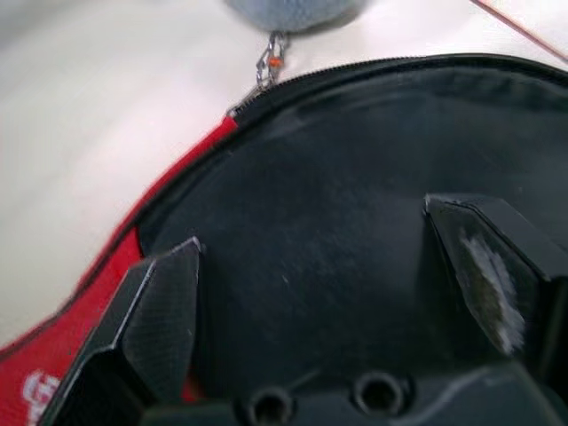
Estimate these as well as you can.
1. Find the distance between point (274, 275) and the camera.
9.9cm
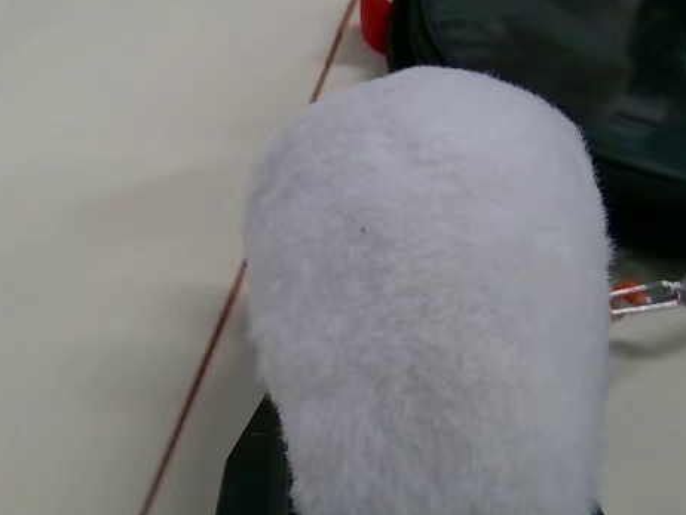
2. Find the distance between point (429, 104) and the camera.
7.0cm
